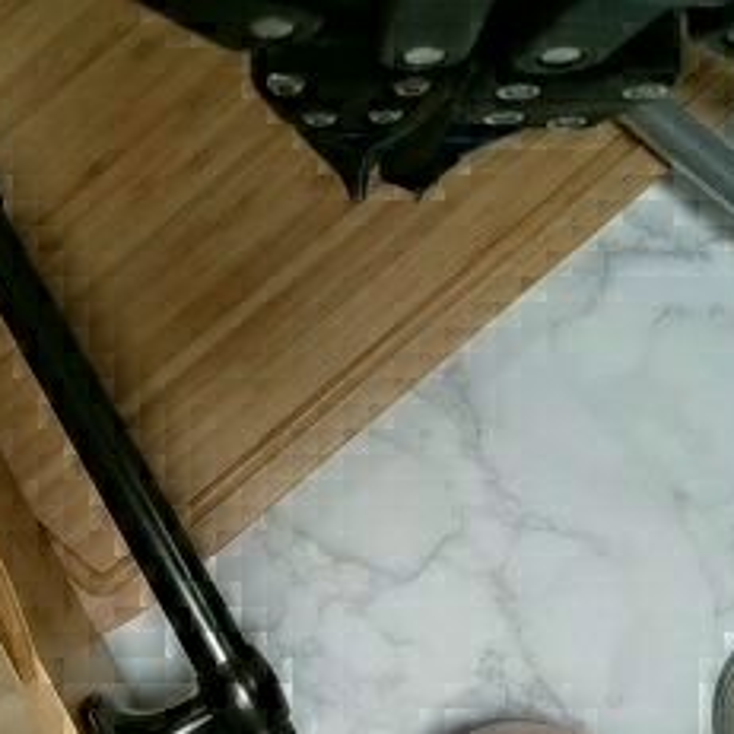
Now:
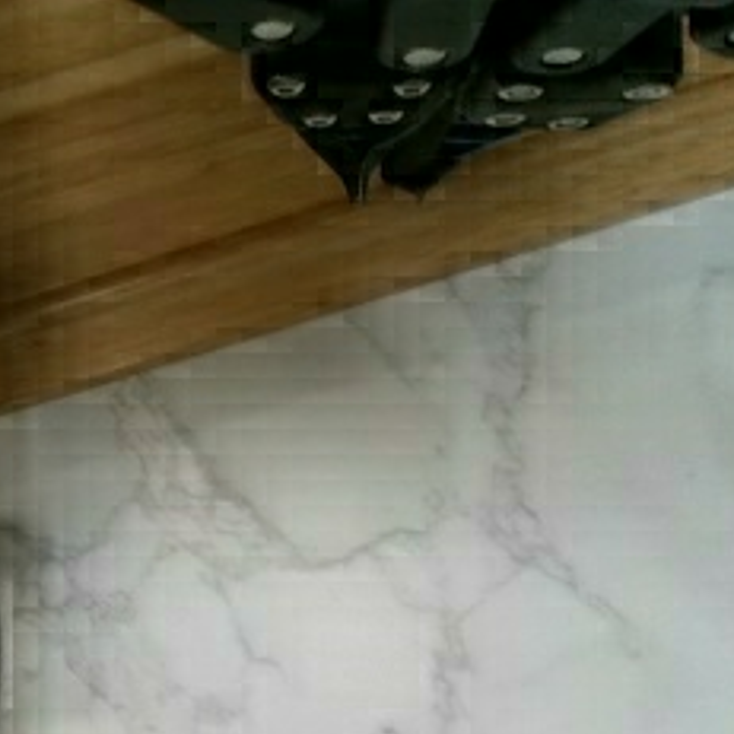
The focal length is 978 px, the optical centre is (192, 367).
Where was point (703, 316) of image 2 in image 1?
[558, 351]
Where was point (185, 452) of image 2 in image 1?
[310, 544]
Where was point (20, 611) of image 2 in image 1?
hidden
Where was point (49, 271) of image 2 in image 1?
[194, 477]
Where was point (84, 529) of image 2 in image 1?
[271, 612]
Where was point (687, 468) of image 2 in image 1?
[586, 438]
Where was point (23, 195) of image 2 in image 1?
[163, 442]
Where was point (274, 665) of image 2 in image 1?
[411, 643]
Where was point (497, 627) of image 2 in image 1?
[522, 569]
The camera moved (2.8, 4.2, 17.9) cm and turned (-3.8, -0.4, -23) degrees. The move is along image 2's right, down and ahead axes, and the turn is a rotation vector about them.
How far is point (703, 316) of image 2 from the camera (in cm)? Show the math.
Same point in image 1: (558, 351)
Lens distortion: small
Without the rotation = (558, 351) rotated by (3.8, 0.4, 23) degrees = (555, 434)
Disparity in x = 555 - 703 = -148 px
Pixels from centre = 555 - 192 = 363 px
Depth = (focal length * move right - pixels from centre * move ahead) / disparity = (978 * 2.8 - 363 * 17.9) / (-148) = (2738.4 - 6497.7) / (-148) = -3759.3 / (-148) = 25.4 cm
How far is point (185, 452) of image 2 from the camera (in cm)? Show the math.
Same point in image 1: (310, 544)
Lens distortion: small
Without the rotation = (310, 544) rotated by (3.8, 0.4, 23) degrees = (250, 512)
Disparity in x = 250 - 185 = 65 px
Pixels from centre = 250 - 192 = 58 px
Depth = (focal length * move right - pixels from centre * move ahead) / disparity = (978 * 2.8 - 58 * 17.9) / 65 = (2738.4 - 1038.2) / 65 = 1700.2 / 65 = 26.2 cm
